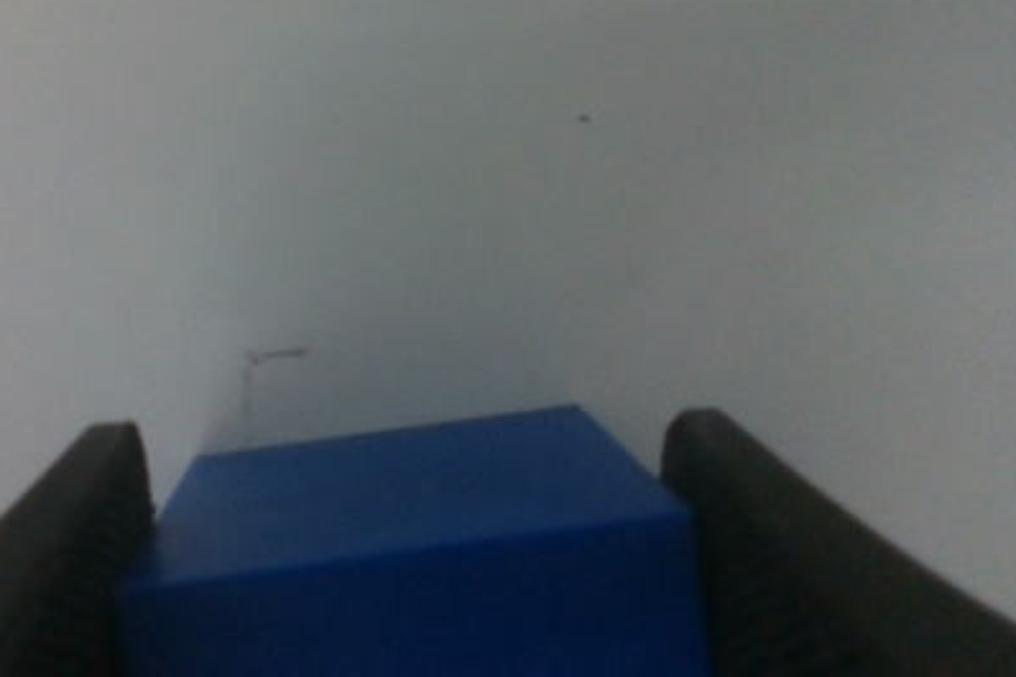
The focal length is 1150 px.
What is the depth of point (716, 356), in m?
0.159
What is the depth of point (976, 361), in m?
0.162
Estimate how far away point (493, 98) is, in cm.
15.9
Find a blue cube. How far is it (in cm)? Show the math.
Position in the image: (463, 547)
Edge pixels: (151, 541), (693, 541)
Apparent span = 693 - 151 = 542 px
Physical span ≈ 5.3 cm
Depth = focal length × physical span / apparent span = 1150 × 5.3 / 542 = 11.2 cm
